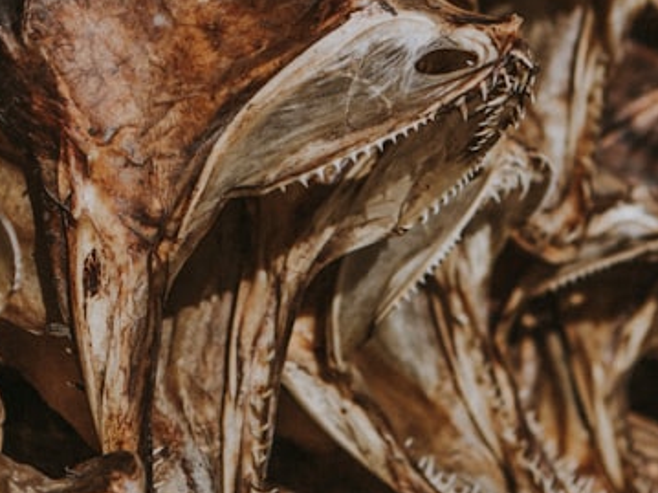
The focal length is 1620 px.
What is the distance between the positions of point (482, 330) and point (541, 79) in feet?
0.50

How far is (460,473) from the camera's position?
84 cm

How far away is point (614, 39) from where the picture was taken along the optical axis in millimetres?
941

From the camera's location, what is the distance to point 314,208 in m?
0.67

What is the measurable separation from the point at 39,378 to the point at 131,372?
63mm

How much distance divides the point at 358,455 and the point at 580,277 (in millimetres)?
201

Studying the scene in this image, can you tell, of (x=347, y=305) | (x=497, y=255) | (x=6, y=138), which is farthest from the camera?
(x=497, y=255)

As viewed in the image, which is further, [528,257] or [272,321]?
[528,257]

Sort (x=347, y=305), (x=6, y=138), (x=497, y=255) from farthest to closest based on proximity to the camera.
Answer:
(x=497, y=255)
(x=347, y=305)
(x=6, y=138)

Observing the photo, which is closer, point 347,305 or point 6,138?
point 6,138

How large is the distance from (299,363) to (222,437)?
112 mm

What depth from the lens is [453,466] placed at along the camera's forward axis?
85 centimetres

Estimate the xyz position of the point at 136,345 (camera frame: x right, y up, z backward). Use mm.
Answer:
(-72, -37, -610)

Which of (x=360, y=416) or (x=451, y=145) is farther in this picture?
(x=360, y=416)

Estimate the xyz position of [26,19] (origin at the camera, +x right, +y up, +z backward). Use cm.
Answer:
(-11, 8, -60)

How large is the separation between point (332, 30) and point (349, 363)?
241mm

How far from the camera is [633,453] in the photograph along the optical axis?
104cm

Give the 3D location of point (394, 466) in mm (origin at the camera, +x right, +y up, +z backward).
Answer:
(33, -108, -797)

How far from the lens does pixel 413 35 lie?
1.97 feet

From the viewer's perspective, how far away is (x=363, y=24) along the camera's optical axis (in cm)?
59

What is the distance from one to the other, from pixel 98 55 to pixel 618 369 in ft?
1.62

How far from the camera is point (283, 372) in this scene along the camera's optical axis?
0.75 metres

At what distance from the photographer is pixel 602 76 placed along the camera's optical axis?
0.94m
